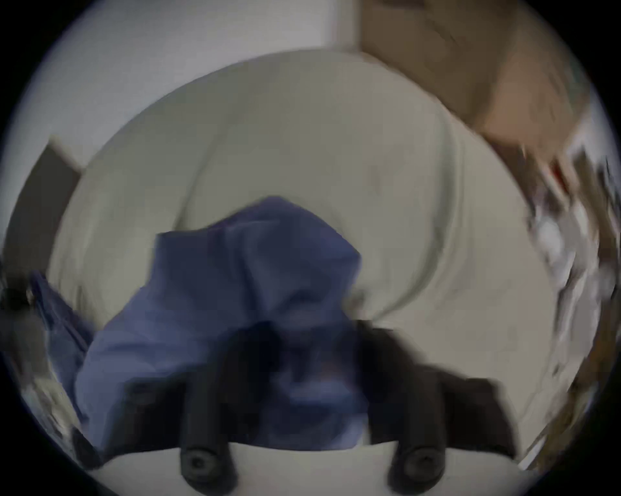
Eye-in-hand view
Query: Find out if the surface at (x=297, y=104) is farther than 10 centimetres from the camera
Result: Yes
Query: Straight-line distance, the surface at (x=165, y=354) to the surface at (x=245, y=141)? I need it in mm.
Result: 191 millimetres
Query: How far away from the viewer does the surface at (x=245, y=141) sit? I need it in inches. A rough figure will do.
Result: 6 inches
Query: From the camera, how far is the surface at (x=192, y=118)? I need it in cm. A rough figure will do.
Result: 19 centimetres
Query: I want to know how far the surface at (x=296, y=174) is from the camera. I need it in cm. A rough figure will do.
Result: 13 centimetres
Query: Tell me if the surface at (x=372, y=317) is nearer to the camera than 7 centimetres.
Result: No
